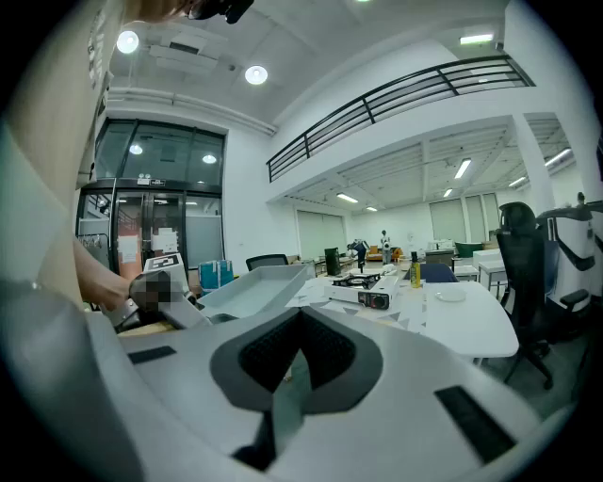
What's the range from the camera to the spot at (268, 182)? 3.91 meters
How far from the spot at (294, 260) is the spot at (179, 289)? 4.09 meters
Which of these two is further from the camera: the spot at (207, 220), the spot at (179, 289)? the spot at (207, 220)
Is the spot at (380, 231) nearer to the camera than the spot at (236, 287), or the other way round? the spot at (236, 287)
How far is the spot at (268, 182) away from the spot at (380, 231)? 4.67 meters
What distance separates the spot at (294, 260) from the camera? 4.24 meters
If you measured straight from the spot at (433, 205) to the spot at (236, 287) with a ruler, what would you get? 6.54 meters
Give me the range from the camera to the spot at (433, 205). 4.16 meters
